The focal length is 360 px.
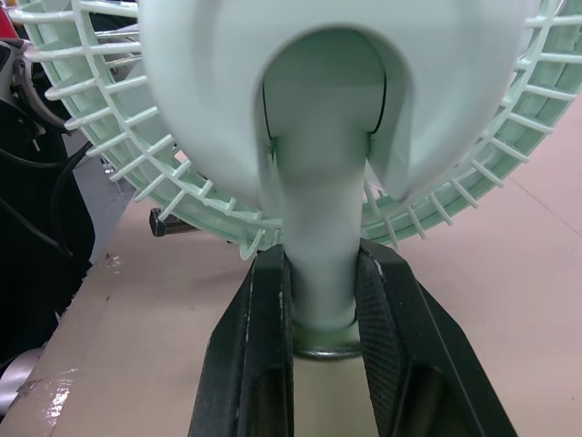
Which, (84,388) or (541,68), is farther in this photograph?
(84,388)

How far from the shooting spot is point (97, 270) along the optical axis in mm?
267

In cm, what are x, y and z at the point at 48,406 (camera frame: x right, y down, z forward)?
(-12.7, 9.7, 18.5)

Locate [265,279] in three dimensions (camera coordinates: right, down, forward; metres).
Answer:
(-0.005, 0.012, 0.071)

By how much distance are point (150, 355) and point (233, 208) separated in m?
0.15

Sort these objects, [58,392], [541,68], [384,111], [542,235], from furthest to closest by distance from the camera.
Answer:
[542,235]
[58,392]
[541,68]
[384,111]

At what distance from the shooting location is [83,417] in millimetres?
179

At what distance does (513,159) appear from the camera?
0.10m

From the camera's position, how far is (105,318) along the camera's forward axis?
0.23 m

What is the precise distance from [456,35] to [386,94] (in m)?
0.01

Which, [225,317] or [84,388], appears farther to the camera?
[84,388]

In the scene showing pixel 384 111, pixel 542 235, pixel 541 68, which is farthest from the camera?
pixel 542 235

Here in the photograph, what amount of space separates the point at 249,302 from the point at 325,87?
0.04 metres

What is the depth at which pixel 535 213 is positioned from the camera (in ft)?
0.99

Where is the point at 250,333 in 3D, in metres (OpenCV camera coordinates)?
(-0.007, 0.020, 0.062)

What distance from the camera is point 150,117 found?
0.09 meters

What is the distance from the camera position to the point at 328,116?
6.3 centimetres

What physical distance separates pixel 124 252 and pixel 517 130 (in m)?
0.28

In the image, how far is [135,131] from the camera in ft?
0.30

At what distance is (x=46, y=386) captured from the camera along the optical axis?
193mm

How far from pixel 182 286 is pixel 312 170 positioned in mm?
206

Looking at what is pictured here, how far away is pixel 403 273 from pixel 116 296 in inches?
9.01

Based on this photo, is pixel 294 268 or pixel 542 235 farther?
pixel 542 235
